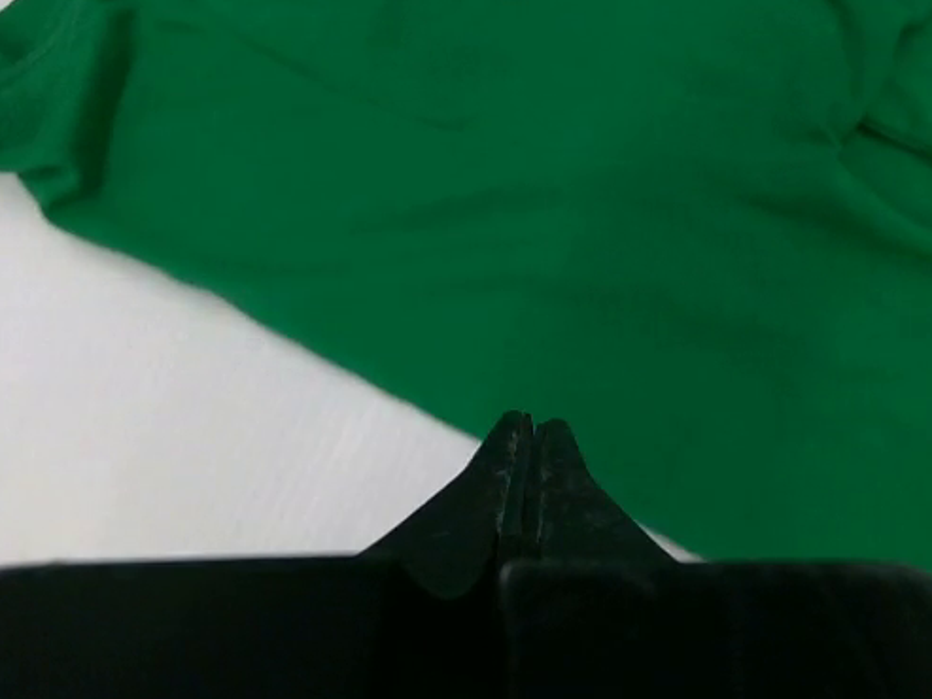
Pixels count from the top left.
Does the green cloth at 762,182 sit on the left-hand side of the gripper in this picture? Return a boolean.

false

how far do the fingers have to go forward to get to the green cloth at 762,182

roughly 84mm

